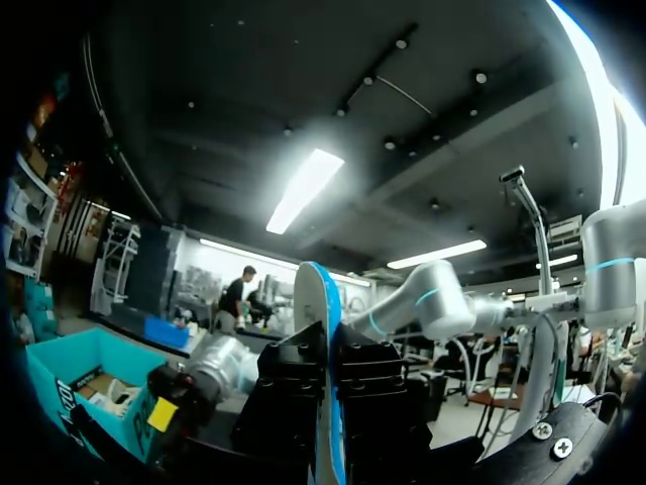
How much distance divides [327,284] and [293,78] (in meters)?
1.988

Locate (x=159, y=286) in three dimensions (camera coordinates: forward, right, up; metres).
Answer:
(1.354, -1.418, -0.316)

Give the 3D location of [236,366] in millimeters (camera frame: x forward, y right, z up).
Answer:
(340, -179, -227)

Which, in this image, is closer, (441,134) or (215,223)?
(441,134)

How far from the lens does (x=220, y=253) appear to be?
14.322 ft

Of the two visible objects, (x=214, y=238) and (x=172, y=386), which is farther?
(x=214, y=238)

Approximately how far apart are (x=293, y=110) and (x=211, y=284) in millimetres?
3810

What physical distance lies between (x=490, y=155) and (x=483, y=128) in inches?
24.58

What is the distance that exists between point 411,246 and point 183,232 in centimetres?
498.4

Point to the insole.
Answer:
[329,303]

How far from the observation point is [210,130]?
1.965m

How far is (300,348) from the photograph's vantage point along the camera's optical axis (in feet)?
0.279

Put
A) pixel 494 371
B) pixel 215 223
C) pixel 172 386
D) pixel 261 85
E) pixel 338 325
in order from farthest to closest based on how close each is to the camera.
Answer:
pixel 215 223, pixel 494 371, pixel 261 85, pixel 172 386, pixel 338 325

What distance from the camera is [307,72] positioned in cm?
133.5

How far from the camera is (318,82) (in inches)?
56.18

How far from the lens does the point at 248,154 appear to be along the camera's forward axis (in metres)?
2.334

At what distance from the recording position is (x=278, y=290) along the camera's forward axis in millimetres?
1403

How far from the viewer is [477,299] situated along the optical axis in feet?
1.559
